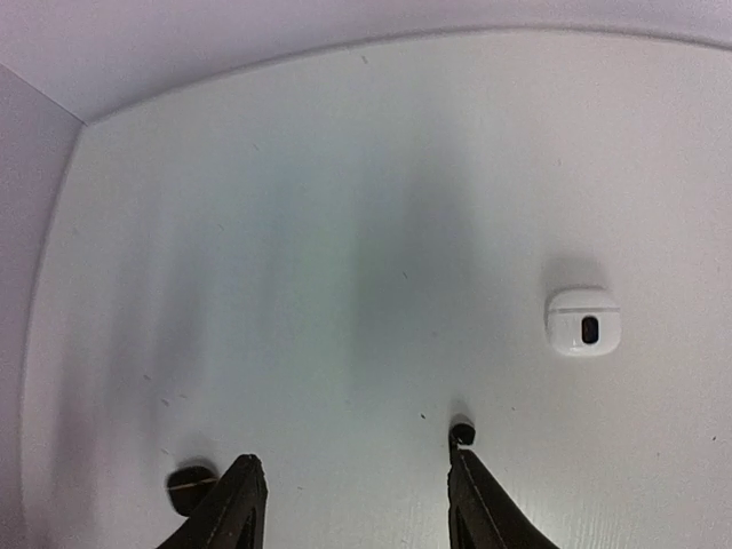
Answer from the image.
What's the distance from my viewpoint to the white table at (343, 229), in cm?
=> 32.6 cm.
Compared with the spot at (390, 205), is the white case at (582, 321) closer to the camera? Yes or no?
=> Yes.
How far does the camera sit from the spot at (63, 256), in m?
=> 0.446 m.
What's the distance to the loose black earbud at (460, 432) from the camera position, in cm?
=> 25.5 cm.
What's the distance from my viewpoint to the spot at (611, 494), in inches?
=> 8.3 in.
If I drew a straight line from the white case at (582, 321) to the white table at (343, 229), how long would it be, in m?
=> 0.199 m.
